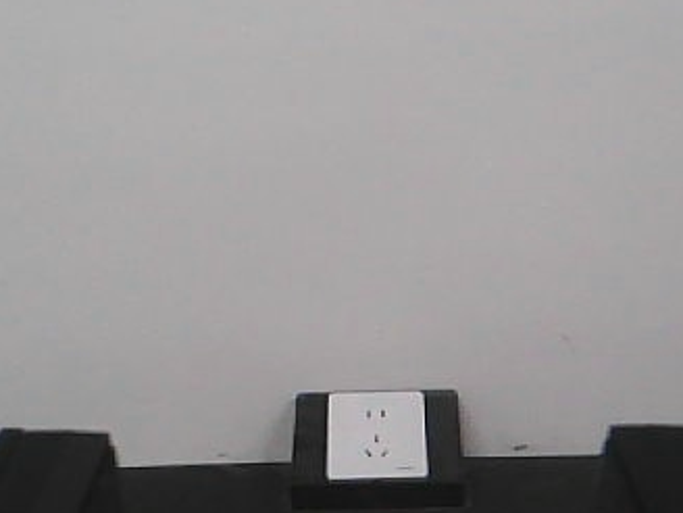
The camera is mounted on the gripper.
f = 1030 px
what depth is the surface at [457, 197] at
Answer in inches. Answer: The camera is separated from the surface at [457, 197] by 34.8 in.
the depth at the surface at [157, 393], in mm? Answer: The depth of the surface at [157, 393] is 947 mm.
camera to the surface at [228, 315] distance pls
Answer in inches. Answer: The estimated depth of the surface at [228, 315] from the camera is 36.3 in.
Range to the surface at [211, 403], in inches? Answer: The z-distance from the camera to the surface at [211, 403] is 37.3 in.
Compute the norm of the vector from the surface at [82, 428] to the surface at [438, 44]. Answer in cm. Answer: The direct distance between the surface at [82, 428] and the surface at [438, 44] works out to 45.8 cm.
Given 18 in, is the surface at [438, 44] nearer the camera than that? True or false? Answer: false
